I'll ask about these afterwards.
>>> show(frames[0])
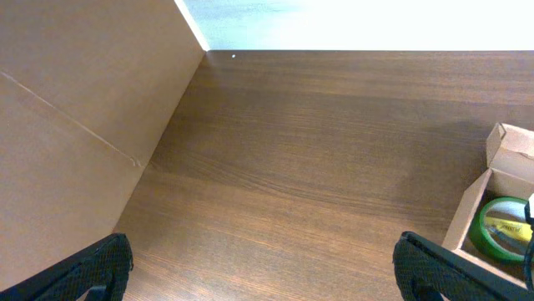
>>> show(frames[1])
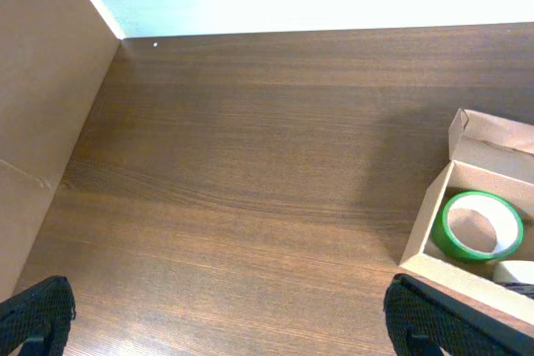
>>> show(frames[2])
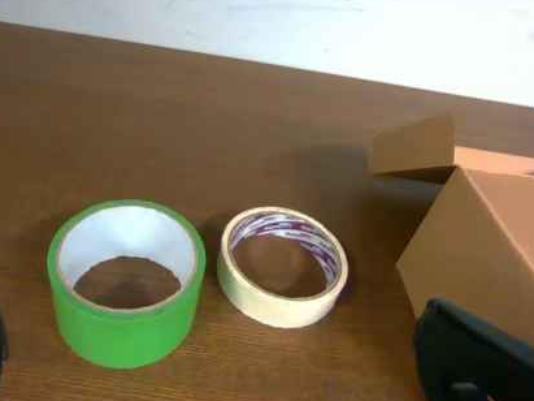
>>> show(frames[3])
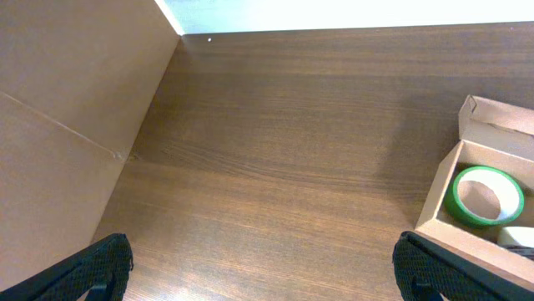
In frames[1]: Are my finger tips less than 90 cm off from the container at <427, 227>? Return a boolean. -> True
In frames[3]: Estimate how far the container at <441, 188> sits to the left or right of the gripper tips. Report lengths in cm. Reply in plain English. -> 26.2 cm to the right to line up with the container at <441, 188>.
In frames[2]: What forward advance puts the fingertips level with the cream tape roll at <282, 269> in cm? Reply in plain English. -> Around 18.1 cm forward.
